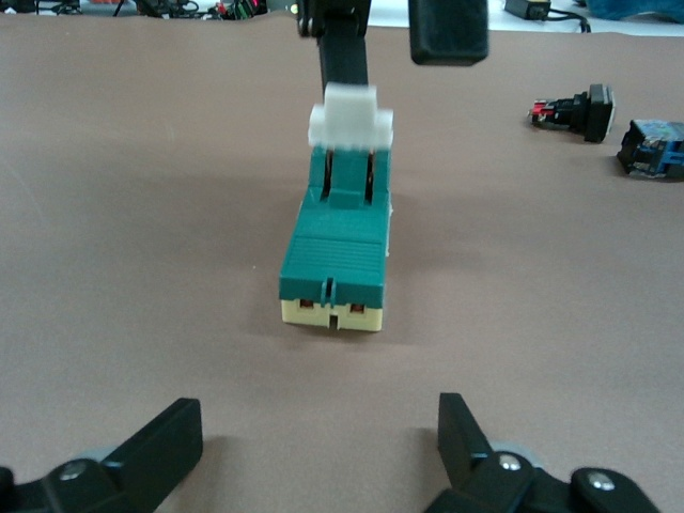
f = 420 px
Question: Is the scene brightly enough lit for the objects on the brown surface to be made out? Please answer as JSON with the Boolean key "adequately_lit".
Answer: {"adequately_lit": true}

Question: how far away is the spot at column 222, row 56 from the camera in this shot
[mm] Just the number.
Answer: 516

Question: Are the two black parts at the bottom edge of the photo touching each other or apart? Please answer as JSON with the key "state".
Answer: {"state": "apart"}

Question: Quick one: depth of the dark-green rectangular load switch at pixel column 337, row 242 in mm? Just the number.
Answer: 185

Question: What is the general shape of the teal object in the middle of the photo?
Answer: It is roughly a rectangular block.

Question: Now determine: the spot at column 423, row 494 or the spot at column 435, row 331, which is farther from the camera?
Answer: spot at column 435, row 331

Question: how far between the spot at column 146, row 445 and the dark-green rectangular load switch at pixel column 337, row 242
[mm] Just the number.
Answer: 106

